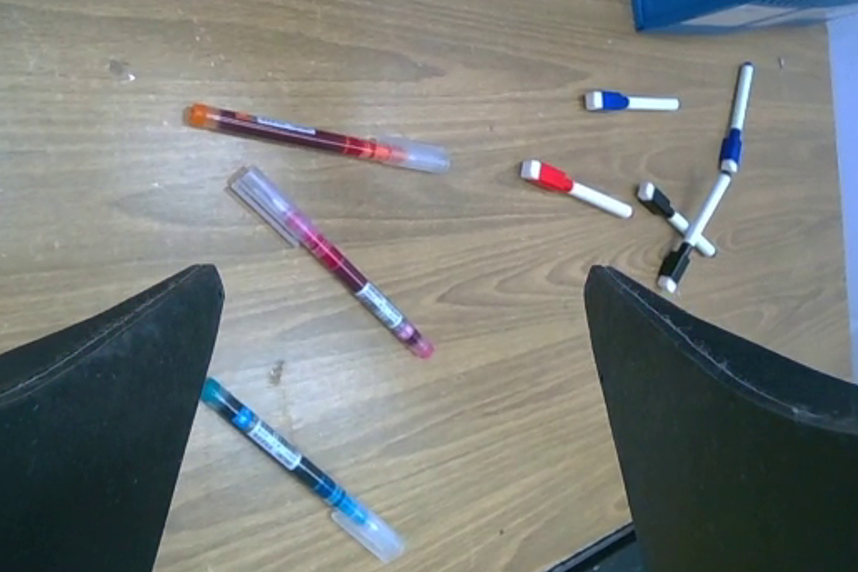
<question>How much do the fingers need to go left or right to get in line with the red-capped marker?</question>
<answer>Right by 7.4 centimetres</answer>
